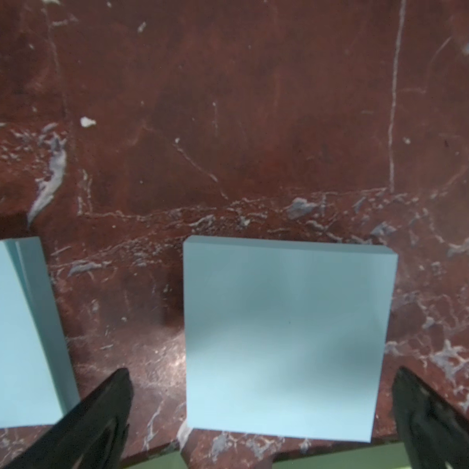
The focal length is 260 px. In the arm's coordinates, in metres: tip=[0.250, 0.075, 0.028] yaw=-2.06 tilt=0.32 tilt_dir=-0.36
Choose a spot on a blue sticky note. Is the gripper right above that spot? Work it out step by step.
Blue sticky note: pixel (287, 332)
Where the gripper would land: (263, 365)
Gap right in the image ~ 0.009 m
Gap up in the image ~ 0.014 m
Image right, in the arm's axes = (cos(yaw), sin(yaw)) = (cos(-2.06), sin(-2.06)) = (-0.470, -0.883)
Image up, in the arm's axes = (-sin(yaw), cos(yaw)) = (0.883, -0.470)
Move = gap right * image right + gap up * image up = 0.009 * (-0.470, -0.883) + 0.014 * (0.883, -0.470) = (0.008, -0.015) m
Target = tip + move = (0.250, 0.075) + (0.008, -0.015) = (0.258, 0.060) m
Distance to move = sqrt(0.008**2 + (-0.015)**2) = 0.017 m
Lined up (within 0.02 m)? 0.017 < 0.02, so yes
